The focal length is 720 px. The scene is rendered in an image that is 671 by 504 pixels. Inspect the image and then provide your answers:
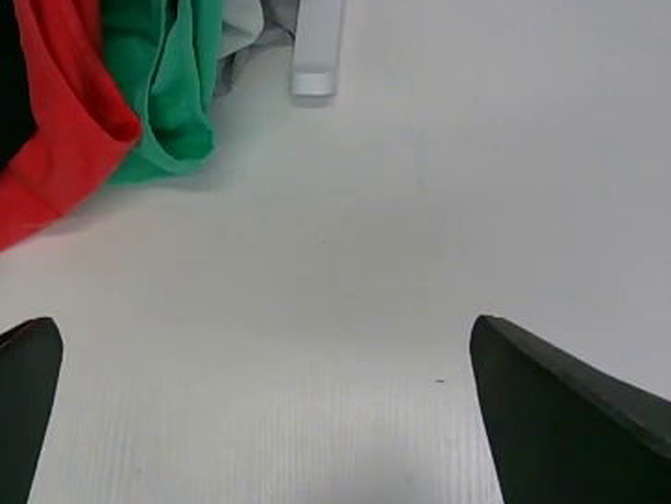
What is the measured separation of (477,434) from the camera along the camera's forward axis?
0.424m

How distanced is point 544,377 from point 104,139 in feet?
1.121

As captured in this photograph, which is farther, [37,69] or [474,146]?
[474,146]

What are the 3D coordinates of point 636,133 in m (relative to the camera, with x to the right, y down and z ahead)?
(0.191, -0.076, 0.477)

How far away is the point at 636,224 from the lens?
1.503ft

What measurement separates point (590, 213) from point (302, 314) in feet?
0.622

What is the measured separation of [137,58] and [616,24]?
1.050 feet

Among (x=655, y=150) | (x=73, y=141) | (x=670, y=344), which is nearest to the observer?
(x=73, y=141)

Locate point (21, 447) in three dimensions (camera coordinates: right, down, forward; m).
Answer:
(-0.057, 0.035, 0.125)

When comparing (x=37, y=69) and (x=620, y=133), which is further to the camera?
(x=620, y=133)

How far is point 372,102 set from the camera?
49.6cm

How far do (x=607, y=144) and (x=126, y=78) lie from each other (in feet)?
0.993

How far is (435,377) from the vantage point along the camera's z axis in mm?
435

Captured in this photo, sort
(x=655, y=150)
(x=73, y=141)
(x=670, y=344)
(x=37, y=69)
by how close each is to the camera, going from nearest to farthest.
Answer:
(x=37, y=69) < (x=73, y=141) < (x=670, y=344) < (x=655, y=150)

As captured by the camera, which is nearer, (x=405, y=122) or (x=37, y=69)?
(x=37, y=69)

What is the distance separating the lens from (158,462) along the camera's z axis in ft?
1.404

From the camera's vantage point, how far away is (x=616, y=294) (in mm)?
445

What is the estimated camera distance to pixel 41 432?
13.7cm

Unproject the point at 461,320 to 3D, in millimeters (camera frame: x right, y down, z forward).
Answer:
(75, 41, 445)

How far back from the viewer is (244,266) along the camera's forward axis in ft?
1.521

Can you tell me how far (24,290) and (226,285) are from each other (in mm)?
138

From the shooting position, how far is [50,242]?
47.7 cm

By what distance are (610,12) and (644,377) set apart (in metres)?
0.248
